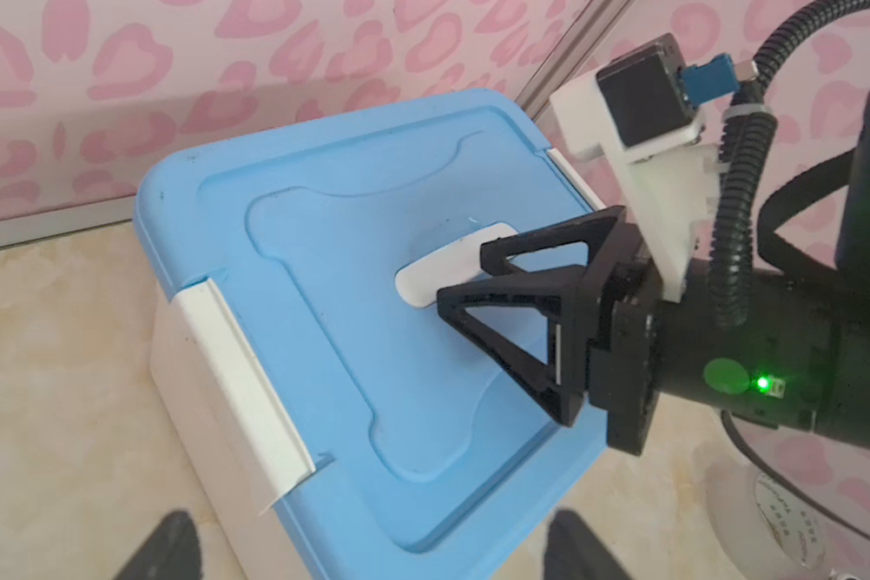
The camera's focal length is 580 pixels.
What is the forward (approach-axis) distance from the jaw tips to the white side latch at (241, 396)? approx. 0.129 m
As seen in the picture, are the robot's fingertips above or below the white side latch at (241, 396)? below
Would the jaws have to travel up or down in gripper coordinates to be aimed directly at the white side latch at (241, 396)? down
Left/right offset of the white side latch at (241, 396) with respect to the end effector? left: 0.051 m
